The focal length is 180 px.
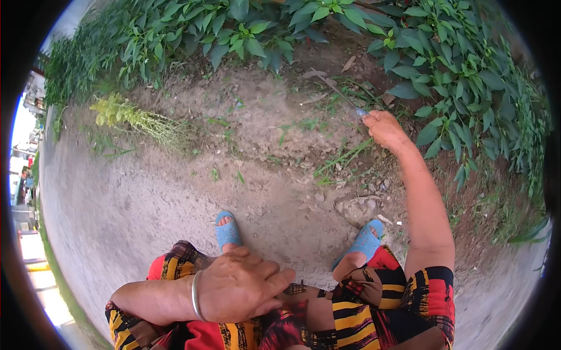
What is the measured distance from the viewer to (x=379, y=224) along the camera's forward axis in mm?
536

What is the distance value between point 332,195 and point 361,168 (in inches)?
4.97

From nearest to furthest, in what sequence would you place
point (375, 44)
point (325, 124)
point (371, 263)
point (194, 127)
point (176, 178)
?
point (375, 44) → point (371, 263) → point (325, 124) → point (194, 127) → point (176, 178)

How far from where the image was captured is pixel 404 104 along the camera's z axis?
0.462 meters

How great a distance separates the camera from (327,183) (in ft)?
1.831

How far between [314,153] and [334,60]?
1.123 ft

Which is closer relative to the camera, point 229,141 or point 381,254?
point 381,254

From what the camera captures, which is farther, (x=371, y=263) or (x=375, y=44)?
(x=371, y=263)

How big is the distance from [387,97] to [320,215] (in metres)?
0.435

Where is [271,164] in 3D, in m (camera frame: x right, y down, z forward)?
(-0.042, -0.039, 0.585)

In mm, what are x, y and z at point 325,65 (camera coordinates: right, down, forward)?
(136, -369, 507)

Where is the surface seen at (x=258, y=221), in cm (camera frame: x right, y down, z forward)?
(-9.0, 15.7, 61.4)

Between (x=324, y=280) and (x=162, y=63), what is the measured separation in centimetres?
86.2

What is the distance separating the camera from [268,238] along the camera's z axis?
1.999ft

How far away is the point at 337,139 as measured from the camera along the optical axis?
1.610 ft

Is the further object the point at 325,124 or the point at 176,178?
the point at 176,178

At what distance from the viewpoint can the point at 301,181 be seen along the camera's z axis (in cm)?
57.4

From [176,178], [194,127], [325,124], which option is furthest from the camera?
[176,178]

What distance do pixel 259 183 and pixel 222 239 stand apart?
0.238m

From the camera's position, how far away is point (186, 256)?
27.5 centimetres

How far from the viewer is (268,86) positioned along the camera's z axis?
0.493 meters

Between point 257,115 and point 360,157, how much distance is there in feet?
1.095

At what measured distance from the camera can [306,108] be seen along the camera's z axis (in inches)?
19.28
